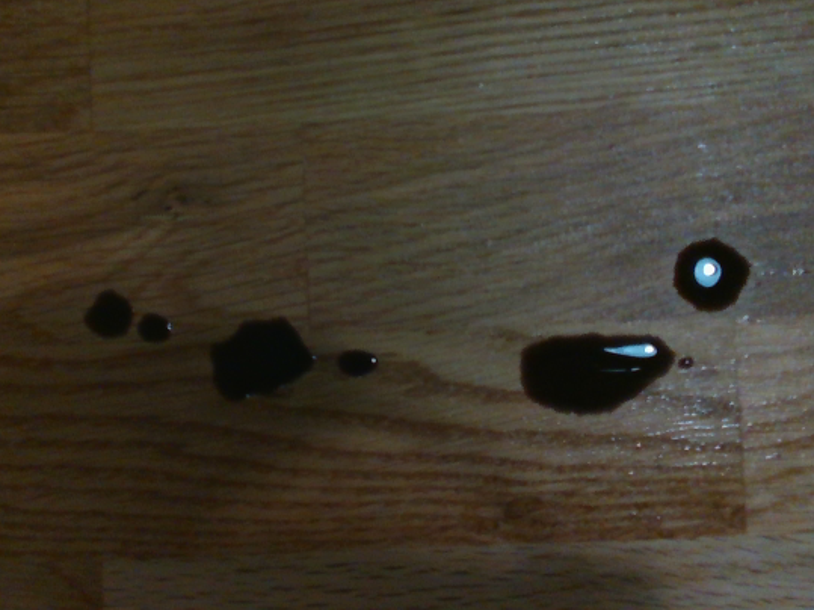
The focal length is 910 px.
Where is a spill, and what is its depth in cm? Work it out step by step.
Location: (574, 375)
Edge pixels: (521, 373), (665, 373)
Apparent size = 665 - 521 = 144 px
True size ≈ 3.2 cm
Depth = focal length · true size / apparent size = 910 · 3.2 / 144 = 20.2 cm
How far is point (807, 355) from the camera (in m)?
0.205
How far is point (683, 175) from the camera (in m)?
0.207
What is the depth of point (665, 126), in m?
0.207
